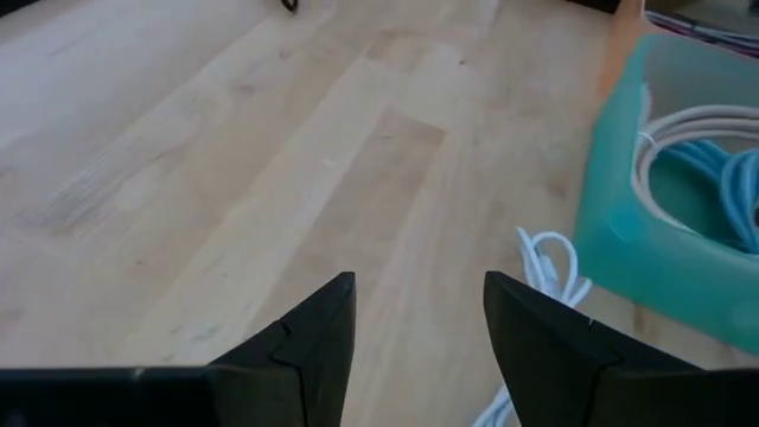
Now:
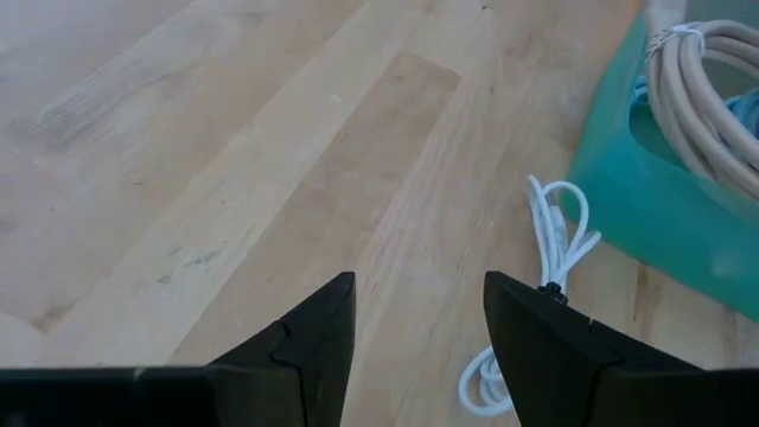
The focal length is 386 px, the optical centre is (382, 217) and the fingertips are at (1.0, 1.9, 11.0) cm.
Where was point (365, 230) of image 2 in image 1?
[363, 292]
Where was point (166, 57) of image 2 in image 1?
[164, 135]
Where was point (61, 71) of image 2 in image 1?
[65, 157]
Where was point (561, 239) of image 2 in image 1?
[553, 288]
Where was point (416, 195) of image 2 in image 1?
[411, 253]
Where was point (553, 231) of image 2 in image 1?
[544, 281]
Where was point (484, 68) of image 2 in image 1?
[467, 121]
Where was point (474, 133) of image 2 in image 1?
[463, 187]
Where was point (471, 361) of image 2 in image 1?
[476, 420]
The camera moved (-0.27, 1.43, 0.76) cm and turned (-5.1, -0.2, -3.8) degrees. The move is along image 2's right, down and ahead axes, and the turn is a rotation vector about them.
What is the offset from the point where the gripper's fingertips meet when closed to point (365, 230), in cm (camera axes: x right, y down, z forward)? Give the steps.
In image 1: (363, 292)
Lens distortion: small
With the camera's turn undone = (363, 292) rotated by (5.1, 0.2, 3.8) degrees = (361, 256)
Disparity in y = 256 - 230 = 26 px
Pixels from centre = 256 - 217 = 39 px
Depth = (focal length · move down - pixels from centre · move ahead) / disparity = (386 · 1.43 - 39 · 0.76) / 26 = (551.98 - 29.64) / 26 = 522.34 / 26 = 20.1 cm
Right of the camera = (x - centre x) · depth / focal length = (365 - 382) · 20.1 / 386 = -0.9 cm
Down from the camera = (y - centre y) · depth / focal length = (230 - 217) · 20.1 / 386 = 0.7 cm
From the fingertips = (right, down, depth) - fingertips = (-0.9, 0.7, 20.1) - (1.0, 1.9, 11.0) = (-1.9, -1.2, 9.1) cm
Would the fingertips close on that exact spot? no
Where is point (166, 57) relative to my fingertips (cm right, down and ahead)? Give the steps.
In image 1: (164, 135)
Lens distortion: small
With the camera's turn undone = (164, 135) rotated by (5.1, 0.2, 3.8) degrees = (168, 84)
Disparity in y = 84 - 57 = 27 px
Pixels from centre = 84 - 217 = -133 px
Depth = (focal length · move down - pixels from centre · move ahead) / disparity = (386 · 1.43 - (-133) · 0.76) / 27 = (551.98 - (-101.08)) / 27 = 653.06 / 27 = 24.2 cm
Right of the camera ≈ -13.7 cm
Down from the camera ≈ -10.2 cm
From the fingertips = (right, down, depth) - fingertips = (-13.7, -10.2, 24.2) - (1.0, 1.9, 11.0) = (-14.7, -12.1, 13.2) cm
Would the fingertips close on that exact spot? no
